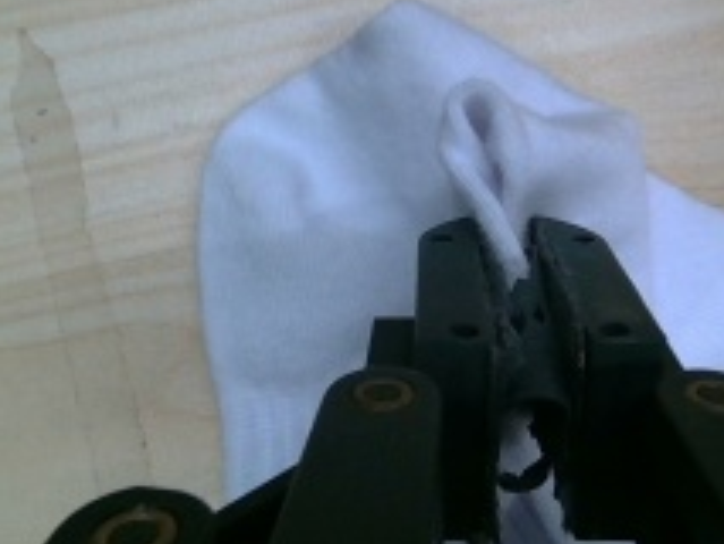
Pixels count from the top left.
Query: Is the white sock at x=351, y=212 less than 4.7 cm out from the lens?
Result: No.
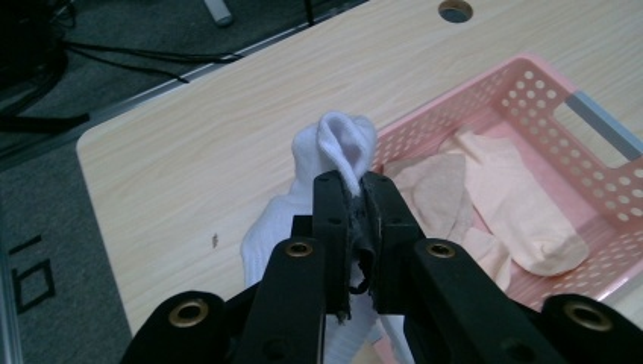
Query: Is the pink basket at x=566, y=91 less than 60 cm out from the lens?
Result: Yes.
